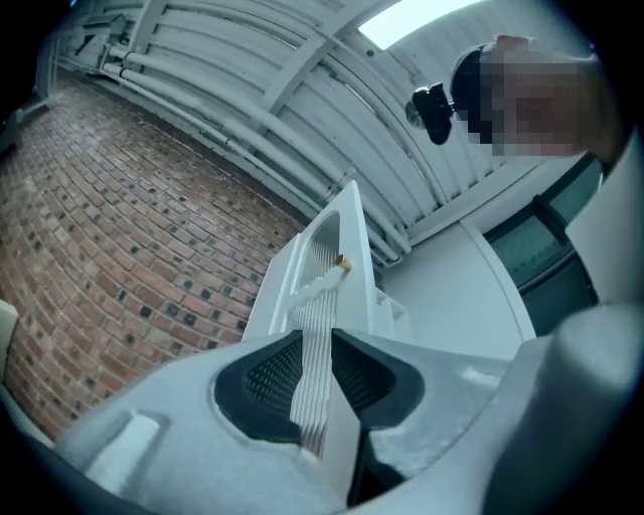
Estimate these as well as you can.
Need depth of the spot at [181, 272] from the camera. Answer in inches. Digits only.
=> 19.6
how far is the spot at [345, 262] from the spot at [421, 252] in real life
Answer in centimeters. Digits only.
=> 165.8
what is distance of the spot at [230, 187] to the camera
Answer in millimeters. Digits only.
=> 873
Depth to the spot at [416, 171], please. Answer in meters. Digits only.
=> 1.208
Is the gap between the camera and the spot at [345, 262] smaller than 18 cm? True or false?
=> False
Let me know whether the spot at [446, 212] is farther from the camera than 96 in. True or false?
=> False
